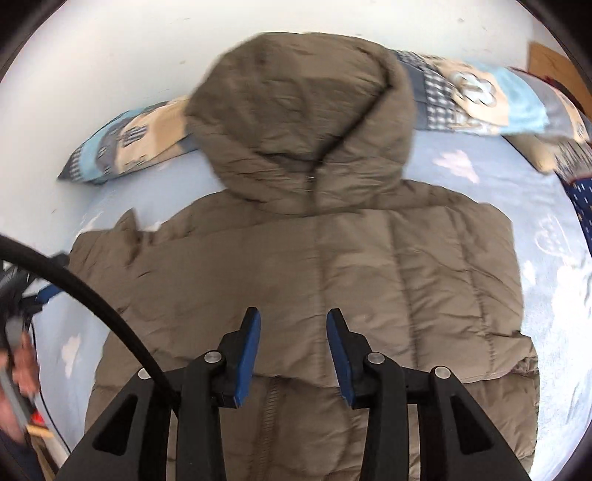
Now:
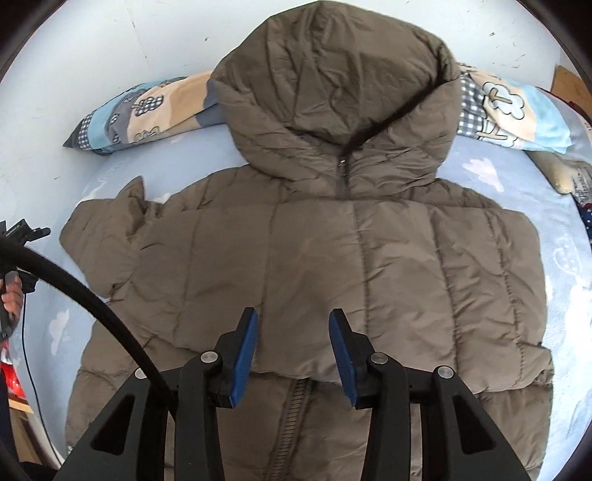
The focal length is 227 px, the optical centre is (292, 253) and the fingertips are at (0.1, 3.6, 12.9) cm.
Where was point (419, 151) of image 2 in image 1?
[378, 158]
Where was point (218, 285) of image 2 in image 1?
[203, 303]
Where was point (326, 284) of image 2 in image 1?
[287, 296]
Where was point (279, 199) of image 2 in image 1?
[252, 221]
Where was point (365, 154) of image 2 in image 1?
[327, 168]
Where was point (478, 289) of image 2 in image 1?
[435, 287]
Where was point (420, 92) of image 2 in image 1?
[371, 103]
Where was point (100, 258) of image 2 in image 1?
[104, 287]
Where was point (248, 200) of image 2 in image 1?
[226, 224]
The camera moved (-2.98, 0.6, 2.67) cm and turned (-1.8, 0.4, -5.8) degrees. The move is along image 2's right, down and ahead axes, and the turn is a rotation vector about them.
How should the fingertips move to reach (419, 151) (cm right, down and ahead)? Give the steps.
In image 1: (378, 158)
Lens distortion: too large to triangulate
Estimated depth ≈ 19.0 cm
Right of the camera ≈ 13.1 cm
Down from the camera ≈ -10.6 cm
Offset = (right, down, depth) − fingertips = (13.1, -10.6, 19.0) − (0.1, 3.6, 12.9) = (13.0, -14.2, 6.1) cm
Would closing now pinch that exact spot? no
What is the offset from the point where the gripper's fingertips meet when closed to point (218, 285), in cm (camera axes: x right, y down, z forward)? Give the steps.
In image 1: (203, 303)
Lens distortion: too large to triangulate
Estimated depth ≈ 16.0 cm
Right of the camera ≈ -5.4 cm
Down from the camera ≈ 2.4 cm
Offset = (right, down, depth) − fingertips = (-5.4, 2.4, 16.0) − (0.1, 3.6, 12.9) = (-5.5, -1.2, 3.1) cm
Would closing now pinch that exact spot? no
